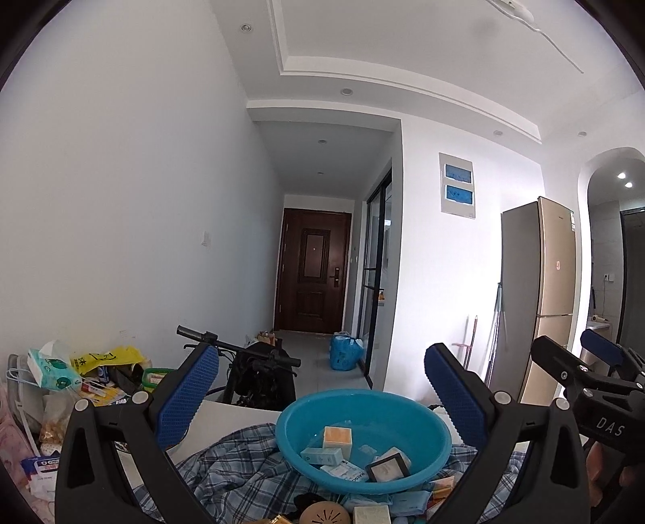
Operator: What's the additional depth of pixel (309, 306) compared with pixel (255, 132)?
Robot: 2.37 m
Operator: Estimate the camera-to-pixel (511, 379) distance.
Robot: 1.33 m
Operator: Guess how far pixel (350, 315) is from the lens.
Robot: 3.72 m
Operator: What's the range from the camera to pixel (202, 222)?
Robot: 1.32 m
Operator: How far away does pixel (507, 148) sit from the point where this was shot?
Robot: 1.66 m
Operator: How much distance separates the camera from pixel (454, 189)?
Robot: 1.65 m
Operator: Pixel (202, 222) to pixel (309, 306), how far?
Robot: 3.25 m
